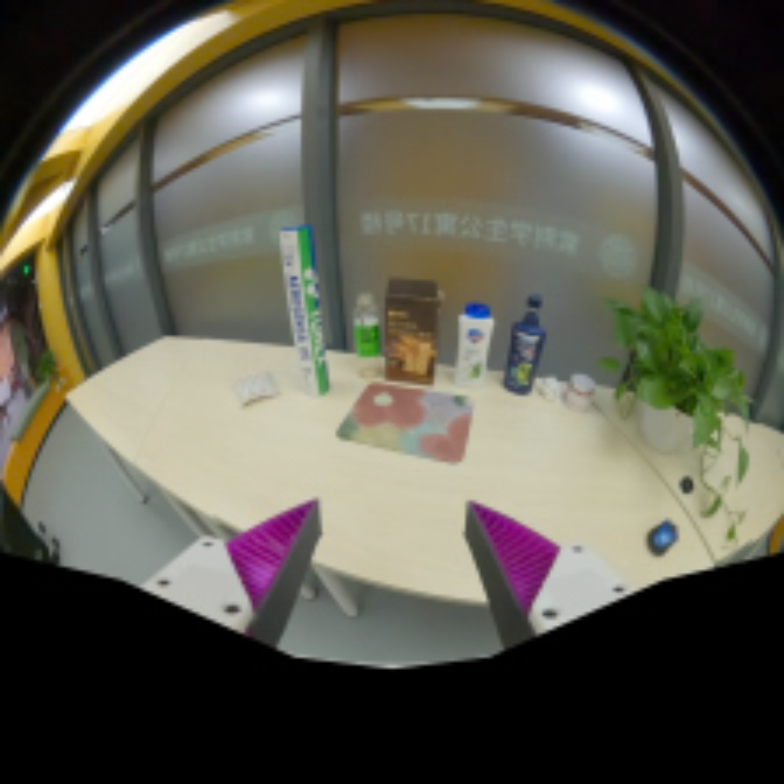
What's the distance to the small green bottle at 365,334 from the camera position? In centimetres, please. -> 70.6 cm.
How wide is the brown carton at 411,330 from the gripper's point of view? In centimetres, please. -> 11.0 cm.
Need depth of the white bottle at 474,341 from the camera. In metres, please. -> 0.659 m.
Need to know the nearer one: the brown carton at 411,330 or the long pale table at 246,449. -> The long pale table.
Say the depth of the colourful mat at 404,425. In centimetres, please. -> 62.5 cm.
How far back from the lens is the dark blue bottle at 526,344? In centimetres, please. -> 63.0 cm.
